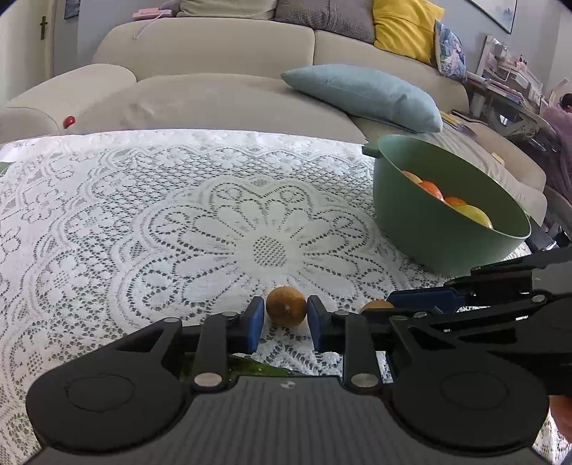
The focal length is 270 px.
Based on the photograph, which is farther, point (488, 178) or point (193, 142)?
point (193, 142)

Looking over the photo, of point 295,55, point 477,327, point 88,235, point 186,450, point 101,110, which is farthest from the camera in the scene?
point 295,55

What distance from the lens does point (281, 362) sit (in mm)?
154

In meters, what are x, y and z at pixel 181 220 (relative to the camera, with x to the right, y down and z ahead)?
(-0.098, -0.017, 0.235)

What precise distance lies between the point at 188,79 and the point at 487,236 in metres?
0.871

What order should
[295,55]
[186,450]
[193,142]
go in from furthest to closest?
[295,55] → [193,142] → [186,450]

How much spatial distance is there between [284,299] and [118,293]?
121 millimetres

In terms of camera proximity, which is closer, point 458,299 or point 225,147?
point 458,299

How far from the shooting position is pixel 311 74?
616 mm

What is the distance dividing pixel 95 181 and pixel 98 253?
0.431 ft

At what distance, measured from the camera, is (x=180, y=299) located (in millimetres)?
174

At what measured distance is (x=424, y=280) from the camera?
229 mm

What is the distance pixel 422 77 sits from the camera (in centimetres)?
107.1

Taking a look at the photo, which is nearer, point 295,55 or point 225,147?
point 225,147

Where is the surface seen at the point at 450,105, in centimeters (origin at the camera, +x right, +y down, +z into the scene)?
(92.4, -75.6, 116.7)

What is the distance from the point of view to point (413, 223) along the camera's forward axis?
0.208 m

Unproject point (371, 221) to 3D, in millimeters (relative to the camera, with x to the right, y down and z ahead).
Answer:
(93, -19, 284)

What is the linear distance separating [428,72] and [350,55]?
0.464 metres

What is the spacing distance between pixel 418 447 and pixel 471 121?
1570 millimetres

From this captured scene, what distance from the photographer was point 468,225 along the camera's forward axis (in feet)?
0.554

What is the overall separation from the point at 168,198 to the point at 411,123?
62.8cm

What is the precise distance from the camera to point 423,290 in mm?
160

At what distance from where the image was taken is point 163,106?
48.2 centimetres
